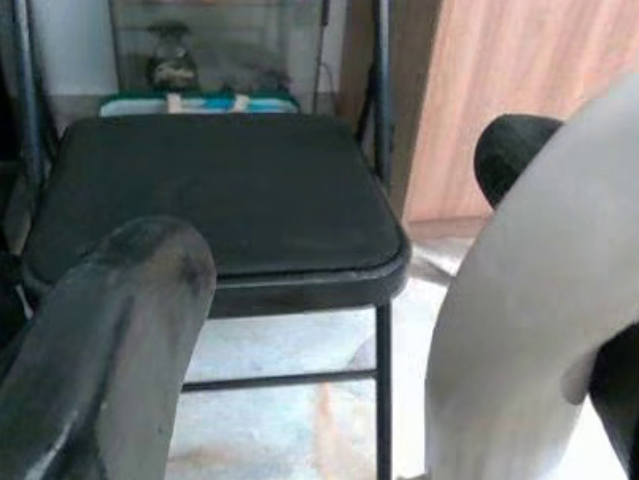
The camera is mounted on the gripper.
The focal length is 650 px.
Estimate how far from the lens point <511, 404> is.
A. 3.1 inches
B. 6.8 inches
A. 3.1 inches
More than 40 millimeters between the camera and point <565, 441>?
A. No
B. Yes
B. Yes
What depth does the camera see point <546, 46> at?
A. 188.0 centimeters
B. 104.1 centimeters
B. 104.1 centimeters
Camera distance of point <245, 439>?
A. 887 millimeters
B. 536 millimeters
A. 887 millimeters
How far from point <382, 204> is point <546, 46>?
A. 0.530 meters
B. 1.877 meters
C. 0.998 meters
A. 0.530 meters
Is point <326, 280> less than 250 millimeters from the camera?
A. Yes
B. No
B. No
